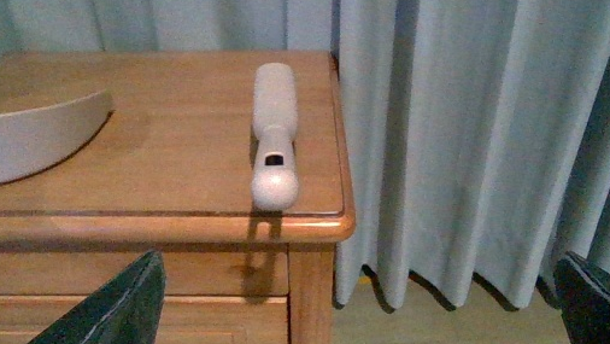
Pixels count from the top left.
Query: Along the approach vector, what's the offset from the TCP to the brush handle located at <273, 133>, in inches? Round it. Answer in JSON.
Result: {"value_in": 9}
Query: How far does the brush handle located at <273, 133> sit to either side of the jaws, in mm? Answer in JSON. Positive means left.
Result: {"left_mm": 39}
